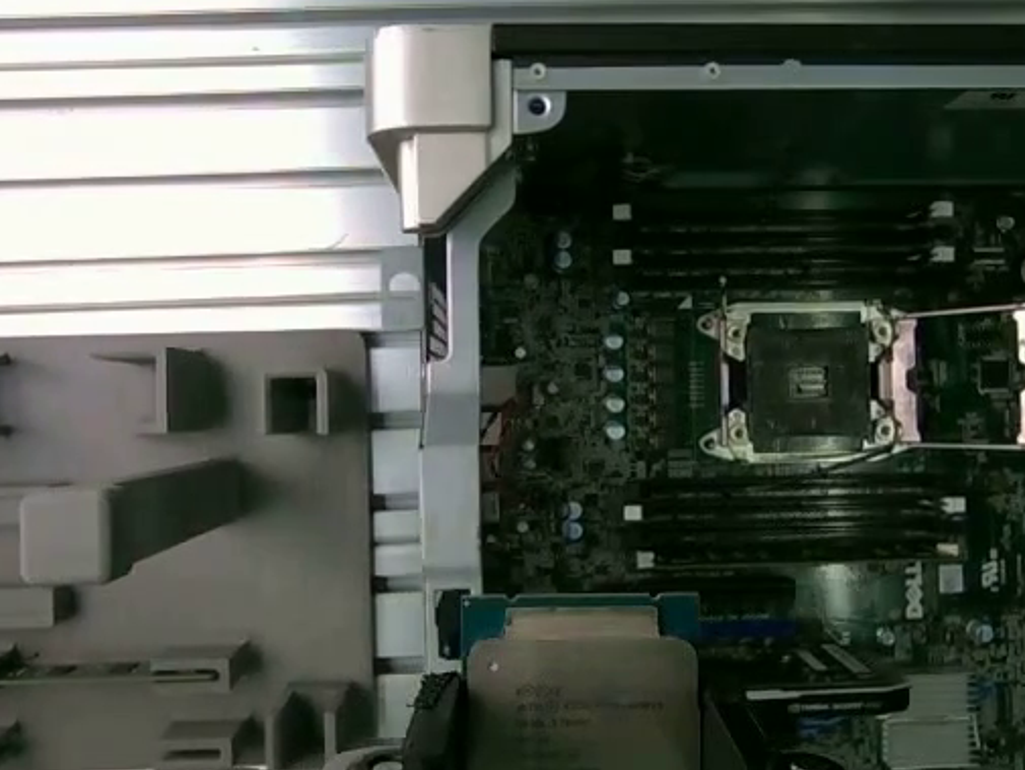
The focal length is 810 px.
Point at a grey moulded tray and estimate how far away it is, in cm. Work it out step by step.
Position in the image: (141, 588)
Opposite edges: (125, 336), (136, 766)
Apparent size = sqrt((136 - 125)^2 + (766 - 336)^2) = 430 px
Physical size ≈ 20.6 cm
Distance = focal length * physical size / apparent size = 810 * 20.6 / 430 = 38.8 cm
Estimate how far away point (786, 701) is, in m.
0.305
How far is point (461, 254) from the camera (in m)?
0.240
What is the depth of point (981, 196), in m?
0.383
